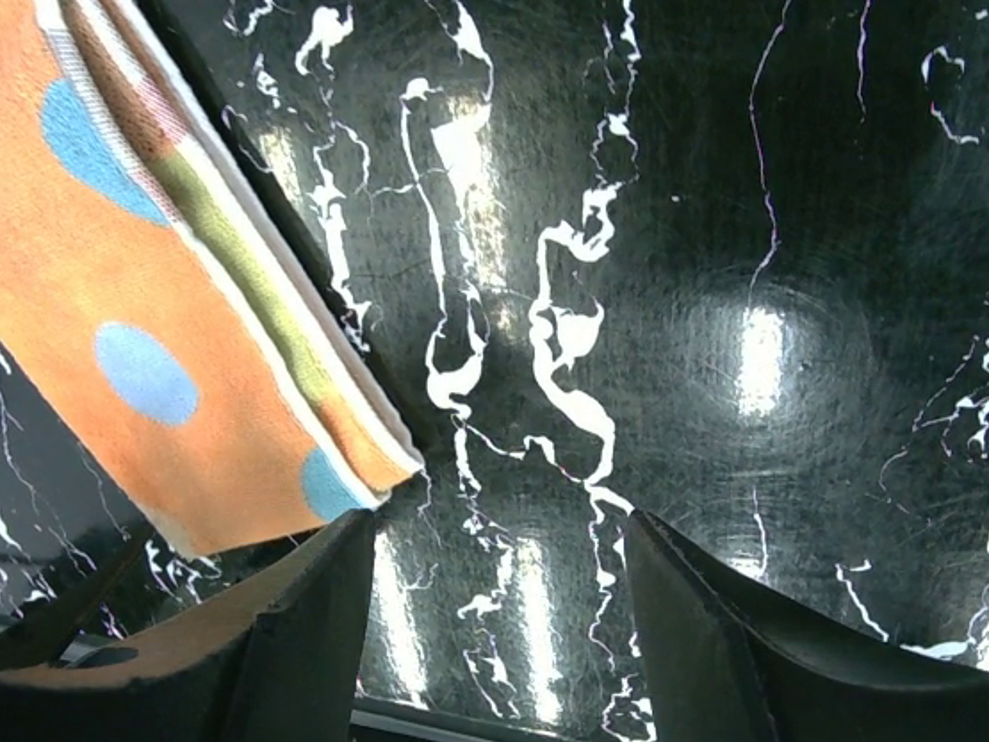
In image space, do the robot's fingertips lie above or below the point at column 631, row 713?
above
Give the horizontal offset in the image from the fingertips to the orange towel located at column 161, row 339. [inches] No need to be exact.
left by 5 in
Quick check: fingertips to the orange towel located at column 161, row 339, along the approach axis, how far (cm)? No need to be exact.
~10 cm
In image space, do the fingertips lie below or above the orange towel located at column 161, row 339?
below
